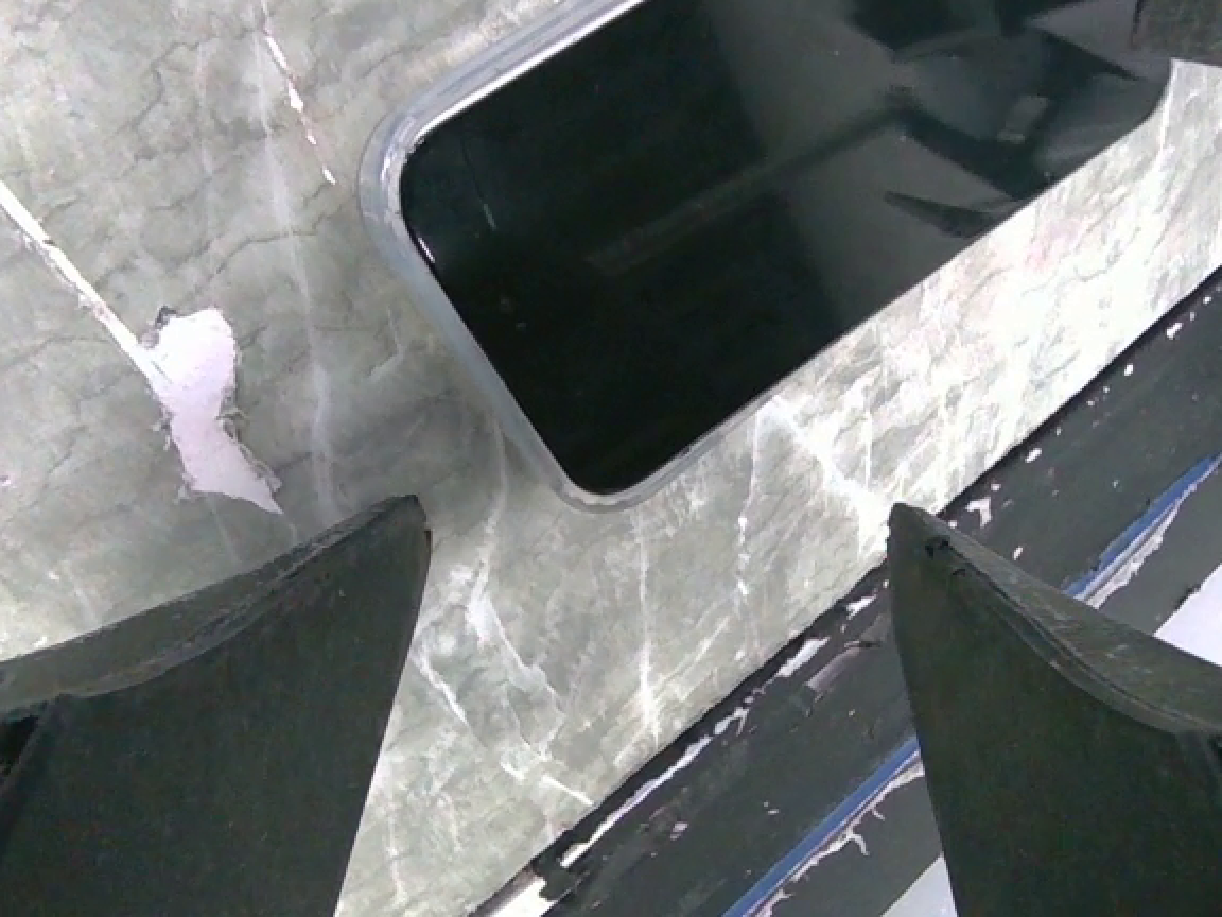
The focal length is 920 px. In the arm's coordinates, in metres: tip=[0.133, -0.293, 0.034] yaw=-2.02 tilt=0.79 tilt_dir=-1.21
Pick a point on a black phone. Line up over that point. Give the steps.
Black phone: at (682, 200)
Where the gripper would land: (612, 492)
Gap right in the picture ~ 0.012 m
Gap up in the picture ~ 0.049 m
Picture right, in the arm's axes = (cos(yaw), sin(yaw)) = (cos(-2.02), sin(-2.02)) = (-0.434, -0.901)
Picture up, in the arm's axes = (-sin(yaw), cos(yaw)) = (0.901, -0.434)
Move = gap right * picture right + gap up * picture up = 0.012 * (-0.434, -0.901) + 0.049 * (0.901, -0.434) = (0.039, -0.032) m
New position = tip + move = (0.133, -0.293) + (0.039, -0.032) = (0.172, -0.325) m
Length of the move = sqrt(0.039**2 + (-0.032)**2) = 0.050 m
Lined up already (within 0.02 m)? 0.050 >= 0.02, so no
